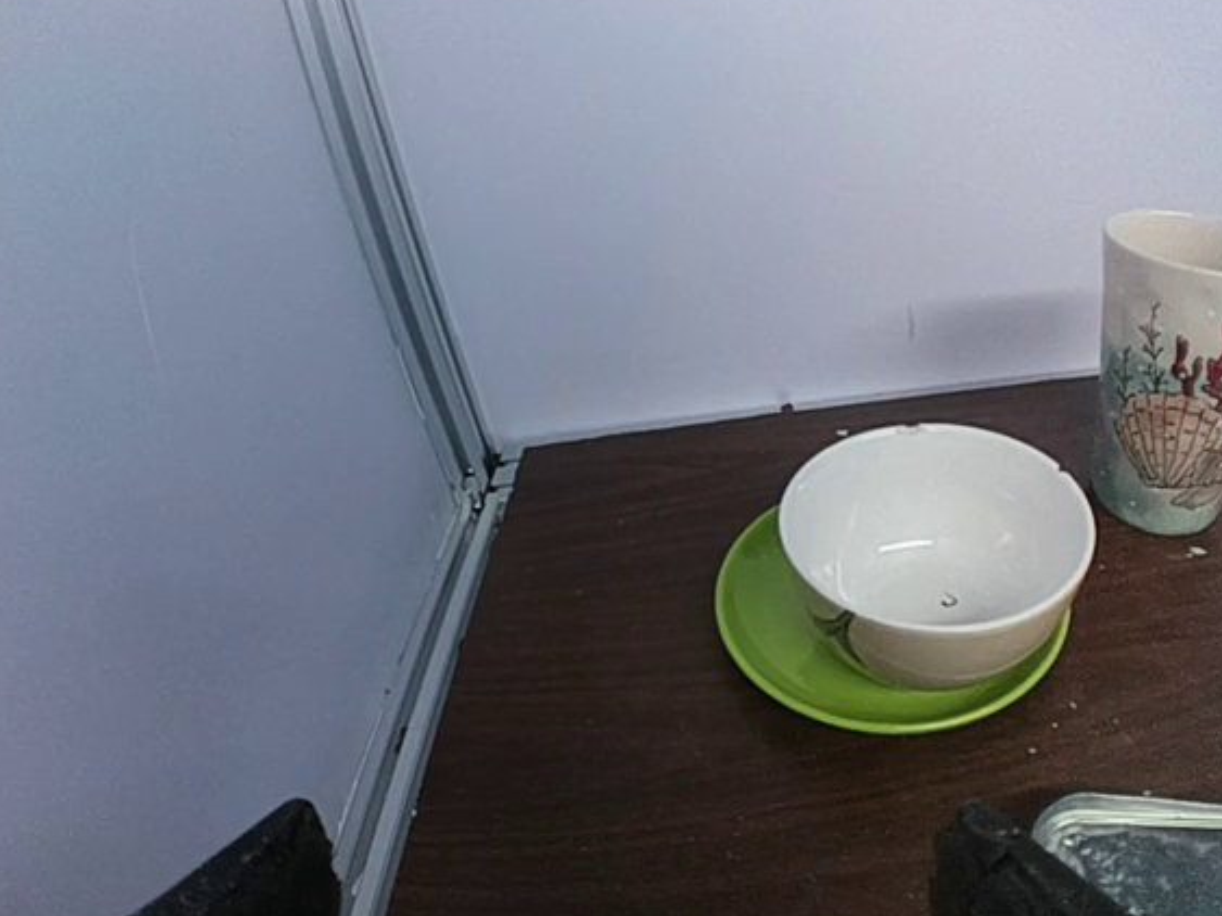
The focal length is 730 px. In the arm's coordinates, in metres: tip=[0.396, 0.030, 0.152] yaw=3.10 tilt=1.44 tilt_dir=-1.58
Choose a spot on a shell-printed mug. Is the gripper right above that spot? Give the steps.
Shell-printed mug: at (1203, 291)
Where the gripper would land: below the image
Gap right in the image ≈ 0.228 m
Gap up in the image ≈ 0.177 m
Image right, in the arm's axes = (cos(yaw), sin(yaw)) = (cos(3.10), sin(3.10)) = (-0.999, 0.042)
Image up, in the arm's axes = (-sin(yaw), cos(yaw)) = (-0.042, -0.999)
Move = gap right * image right + gap up * image up = 0.228 * (-0.999, 0.042) + 0.177 * (-0.042, -0.999) = (-0.235, -0.167) m
New position = tip + move = (0.396, 0.030) + (-0.235, -0.167) = (0.161, -0.137) m
Length of the move = sqrt((-0.235)^2 + (-0.167)^2) = 0.288 m
Lined up (within 0.02 m)? 0.288 >= 0.02, so no
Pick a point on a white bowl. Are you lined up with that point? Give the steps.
White bowl: at (943, 539)
Where the gripper would land: below the image
Gap right in the image ≈ 0.112 m
Gap up in the image ≈ 0.183 m
Image right, in the arm's axes = (cos(yaw), sin(yaw)) = (cos(3.10), sin(3.10)) = (-0.999, 0.042)
Image up, in the arm's axes = (-sin(yaw), cos(yaw)) = (-0.042, -0.999)
Move = gap right * image right + gap up * image up = 0.112 * (-0.999, 0.042) + 0.183 * (-0.042, -0.999) = (-0.120, -0.178) m
New position = tip + move = (0.396, 0.030) + (-0.120, -0.178) = (0.276, -0.148) m
Length of the move = sqrt((-0.120)^2 + (-0.178)^2) = 0.215 m
Lined up (within 0.02 m)? 0.215 >= 0.02, so no
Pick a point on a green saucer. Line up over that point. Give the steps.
Green saucer: at (773, 639)
Where the gripper would land: below the image
Gap right in the image ≈ 0.032 m
Gap up in the image ≈ 0.159 m
Image right, in the arm's axes = (cos(yaw), sin(yaw)) = (cos(3.10), sin(3.10)) = (-0.999, 0.042)
Image up, in the arm's axes = (-sin(yaw), cos(yaw)) = (-0.042, -0.999)
Move = gap right * image right + gap up * image up = 0.032 * (-0.999, 0.042) + 0.159 * (-0.042, -0.999) = (-0.039, -0.157) m
New position = tip + move = (0.396, 0.030) + (-0.039, -0.157) = (0.357, -0.127) m
Length of the move = sqrt((-0.039)^2 + (-0.157)^2) = 0.162 m
Lined up before moving (within 0.02 m)? 0.162 >= 0.02, so no
